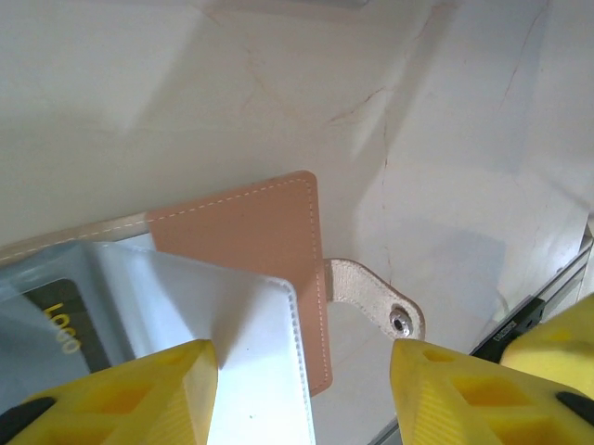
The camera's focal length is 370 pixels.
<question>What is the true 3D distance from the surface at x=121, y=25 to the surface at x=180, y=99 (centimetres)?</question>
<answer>2.3 cm</answer>
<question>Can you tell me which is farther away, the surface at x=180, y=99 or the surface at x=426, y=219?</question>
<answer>the surface at x=426, y=219</answer>
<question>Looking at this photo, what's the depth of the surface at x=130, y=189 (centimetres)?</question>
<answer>10.6 cm</answer>
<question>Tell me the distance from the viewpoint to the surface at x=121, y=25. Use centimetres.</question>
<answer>9.4 cm</answer>
